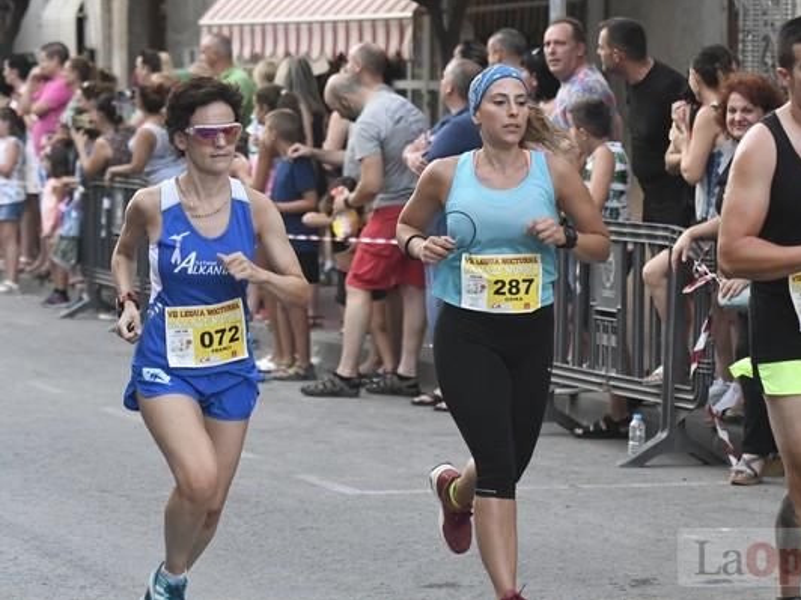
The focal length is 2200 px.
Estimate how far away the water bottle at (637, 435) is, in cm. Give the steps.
Edge pixels: (636, 413), (633, 453)
True size: about 19.7 cm
Size in pixels = sqrt((636 - 633)^2 + (453 - 413)^2) = 40 px
Distance from the camera = focal length * true size / size in pixels = 2200 * 19.7 / 40 = 1083.5 cm
